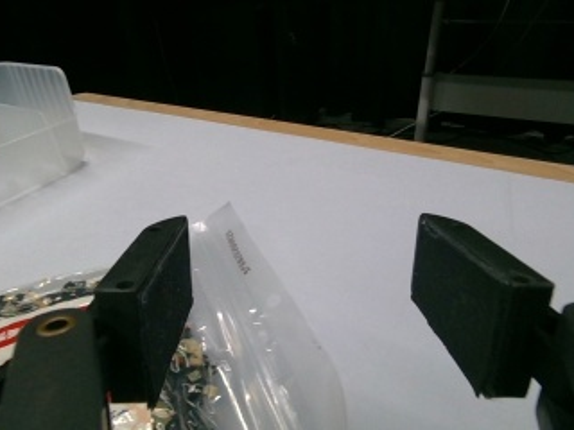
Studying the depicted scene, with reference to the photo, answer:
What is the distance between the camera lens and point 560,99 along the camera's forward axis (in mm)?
1402

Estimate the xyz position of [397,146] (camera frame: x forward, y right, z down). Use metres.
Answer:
(0.427, 0.119, -0.075)

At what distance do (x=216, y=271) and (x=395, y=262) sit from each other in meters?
0.114

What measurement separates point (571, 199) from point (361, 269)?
17.8 cm

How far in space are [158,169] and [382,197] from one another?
213mm

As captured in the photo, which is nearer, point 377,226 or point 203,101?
point 377,226

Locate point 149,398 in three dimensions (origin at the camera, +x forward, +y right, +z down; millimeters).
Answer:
(71, -25, 34)

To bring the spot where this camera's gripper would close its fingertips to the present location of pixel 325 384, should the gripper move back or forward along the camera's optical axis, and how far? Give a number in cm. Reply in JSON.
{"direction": "forward", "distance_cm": 6.9}

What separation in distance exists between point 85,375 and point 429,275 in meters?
0.074

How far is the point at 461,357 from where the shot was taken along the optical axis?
8.1cm

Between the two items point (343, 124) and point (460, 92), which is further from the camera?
point (343, 124)

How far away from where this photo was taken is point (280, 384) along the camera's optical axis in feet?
0.586

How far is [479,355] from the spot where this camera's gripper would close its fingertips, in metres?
0.054

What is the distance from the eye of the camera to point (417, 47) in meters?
1.949

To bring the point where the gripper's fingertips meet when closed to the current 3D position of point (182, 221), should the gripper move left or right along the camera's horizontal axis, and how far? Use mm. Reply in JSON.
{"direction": "left", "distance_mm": 30}

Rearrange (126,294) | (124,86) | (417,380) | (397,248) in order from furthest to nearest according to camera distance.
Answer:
(124,86) → (397,248) → (417,380) → (126,294)

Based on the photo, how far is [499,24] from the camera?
1.591 meters

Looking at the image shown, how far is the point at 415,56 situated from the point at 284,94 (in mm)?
759

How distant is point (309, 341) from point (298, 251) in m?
0.072

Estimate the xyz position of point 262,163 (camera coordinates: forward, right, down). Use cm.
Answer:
(37.3, -2.3, -4.9)

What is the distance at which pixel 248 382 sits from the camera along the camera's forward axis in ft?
0.576

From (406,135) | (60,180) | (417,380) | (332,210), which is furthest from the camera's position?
(406,135)

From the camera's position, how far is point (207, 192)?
33.4cm

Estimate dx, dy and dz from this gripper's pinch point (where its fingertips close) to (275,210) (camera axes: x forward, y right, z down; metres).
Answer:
(0.193, -0.013, -0.010)

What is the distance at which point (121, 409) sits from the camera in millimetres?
155

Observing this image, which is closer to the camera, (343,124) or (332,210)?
(332,210)

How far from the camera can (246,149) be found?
1.315 ft
